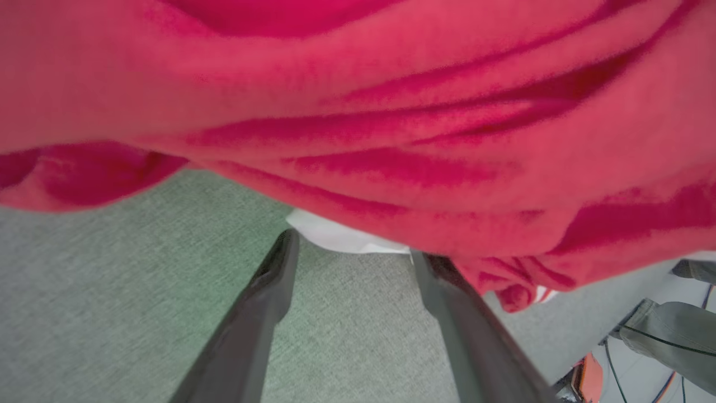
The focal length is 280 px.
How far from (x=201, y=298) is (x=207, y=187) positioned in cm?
4.9

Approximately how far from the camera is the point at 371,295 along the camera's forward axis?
0.14 m

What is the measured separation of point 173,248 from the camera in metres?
0.12

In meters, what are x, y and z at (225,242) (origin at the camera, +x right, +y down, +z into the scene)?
(-0.057, 0.020, 0.119)

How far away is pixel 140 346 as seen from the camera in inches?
4.60

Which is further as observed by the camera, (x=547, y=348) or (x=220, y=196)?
(x=547, y=348)

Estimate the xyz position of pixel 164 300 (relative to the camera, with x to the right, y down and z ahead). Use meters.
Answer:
(-0.083, 0.045, 0.117)

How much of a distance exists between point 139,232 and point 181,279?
0.086 ft

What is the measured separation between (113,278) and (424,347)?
15.2 centimetres

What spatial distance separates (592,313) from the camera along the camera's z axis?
0.621ft

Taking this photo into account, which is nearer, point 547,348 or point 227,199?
point 227,199

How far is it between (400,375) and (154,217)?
0.14 metres

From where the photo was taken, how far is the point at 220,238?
0.12 m

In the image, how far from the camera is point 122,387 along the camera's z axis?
0.385 ft

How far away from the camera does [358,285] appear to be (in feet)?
0.44

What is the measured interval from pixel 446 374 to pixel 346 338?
67 millimetres

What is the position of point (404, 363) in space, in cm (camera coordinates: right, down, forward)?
(2.6, 9.1, 14.9)

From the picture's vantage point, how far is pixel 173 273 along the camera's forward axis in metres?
0.12

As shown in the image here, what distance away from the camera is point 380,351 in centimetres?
14.3

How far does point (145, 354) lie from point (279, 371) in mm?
59

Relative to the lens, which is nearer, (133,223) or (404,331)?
(133,223)
